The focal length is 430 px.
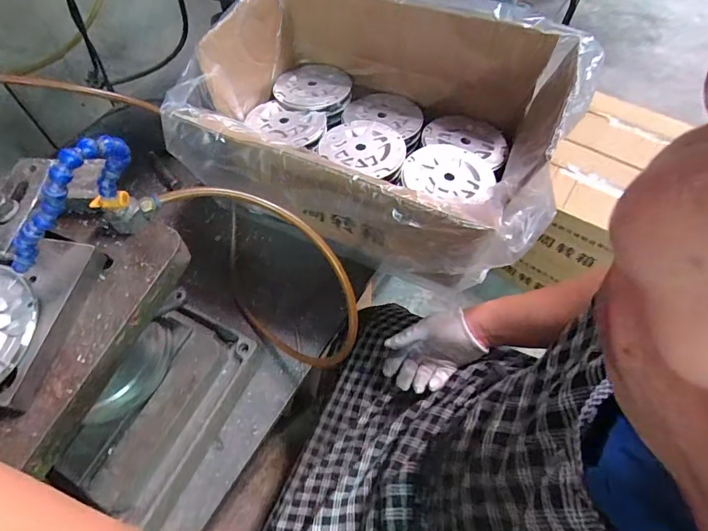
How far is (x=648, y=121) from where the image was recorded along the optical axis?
1210 millimetres

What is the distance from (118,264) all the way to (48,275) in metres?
0.060

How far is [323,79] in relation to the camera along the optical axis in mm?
747

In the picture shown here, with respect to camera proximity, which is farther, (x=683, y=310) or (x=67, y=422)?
(x=67, y=422)

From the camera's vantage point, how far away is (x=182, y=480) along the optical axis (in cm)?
56.7

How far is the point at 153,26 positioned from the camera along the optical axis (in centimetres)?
114.8

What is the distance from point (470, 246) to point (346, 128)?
0.327 meters

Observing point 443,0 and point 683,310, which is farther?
point 443,0

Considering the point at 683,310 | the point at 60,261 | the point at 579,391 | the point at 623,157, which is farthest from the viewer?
the point at 623,157

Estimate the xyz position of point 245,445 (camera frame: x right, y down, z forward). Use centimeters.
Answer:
(-16.0, 26.1, 62.7)

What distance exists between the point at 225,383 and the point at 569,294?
0.476 m

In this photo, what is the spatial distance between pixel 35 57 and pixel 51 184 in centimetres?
96.7

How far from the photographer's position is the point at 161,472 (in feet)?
1.868

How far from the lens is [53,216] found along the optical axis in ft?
0.995

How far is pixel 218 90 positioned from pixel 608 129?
3.581 feet

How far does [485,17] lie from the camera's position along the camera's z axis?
584mm

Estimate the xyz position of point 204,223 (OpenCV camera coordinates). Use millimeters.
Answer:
(-303, -85, 834)

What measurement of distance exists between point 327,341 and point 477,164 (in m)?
0.370

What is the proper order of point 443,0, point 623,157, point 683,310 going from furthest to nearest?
point 623,157 > point 443,0 > point 683,310

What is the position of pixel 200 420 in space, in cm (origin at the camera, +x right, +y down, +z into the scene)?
(-22.3, 22.2, 61.4)

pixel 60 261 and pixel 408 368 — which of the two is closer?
pixel 60 261

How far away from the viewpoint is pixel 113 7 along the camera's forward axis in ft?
3.523

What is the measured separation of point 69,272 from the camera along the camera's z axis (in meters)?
0.384
